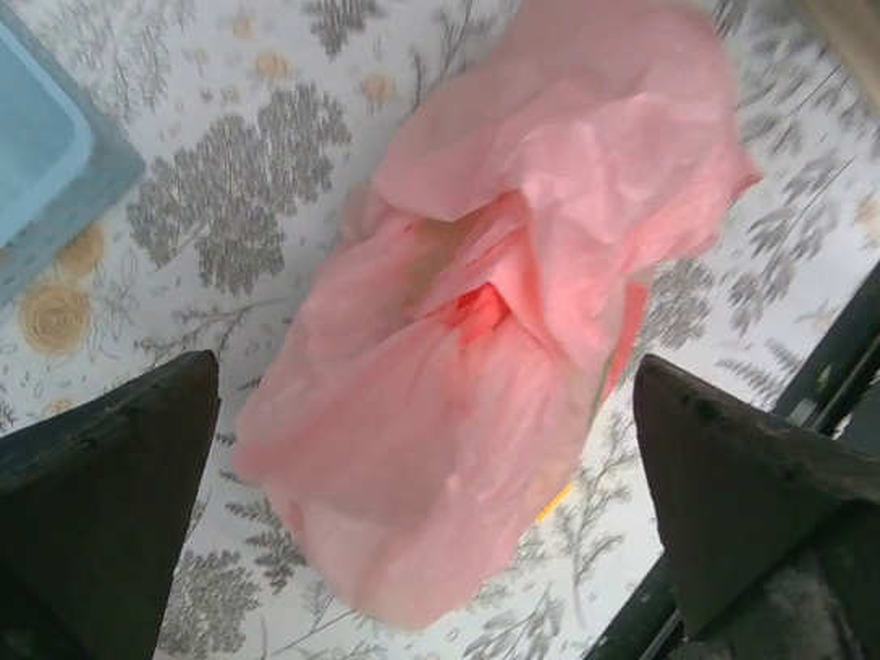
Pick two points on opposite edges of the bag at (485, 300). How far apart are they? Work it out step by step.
Physical size ~ 25.1 cm
Opposite edges: (317, 570), (672, 2)
Size in the image = sqrt((672 - 317)**2 + (570 - 2)**2) = 670 px
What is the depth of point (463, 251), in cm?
19.9
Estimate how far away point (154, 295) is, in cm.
37.3
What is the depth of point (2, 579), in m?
0.07
